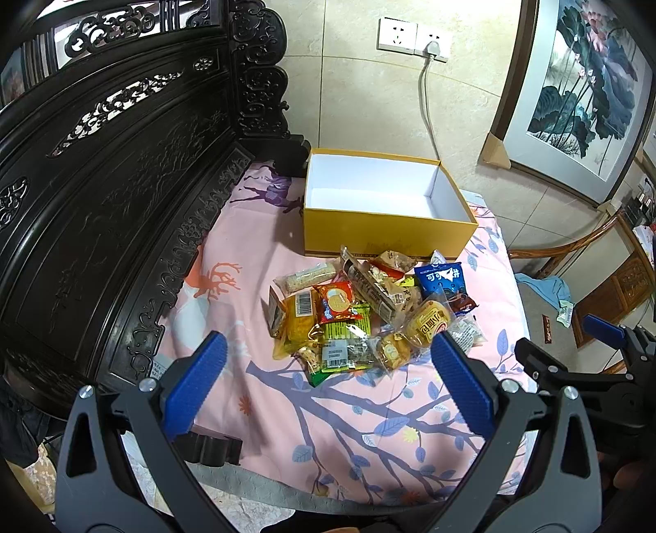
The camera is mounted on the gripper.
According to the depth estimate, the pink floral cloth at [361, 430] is 302mm from the camera.
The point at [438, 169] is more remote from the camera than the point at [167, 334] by 187mm.
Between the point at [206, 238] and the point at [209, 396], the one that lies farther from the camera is the point at [206, 238].
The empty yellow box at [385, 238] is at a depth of 442mm.
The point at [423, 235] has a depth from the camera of 432mm.
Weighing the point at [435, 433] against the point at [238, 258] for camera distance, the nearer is the point at [435, 433].
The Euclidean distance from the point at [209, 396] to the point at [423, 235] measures 449mm.
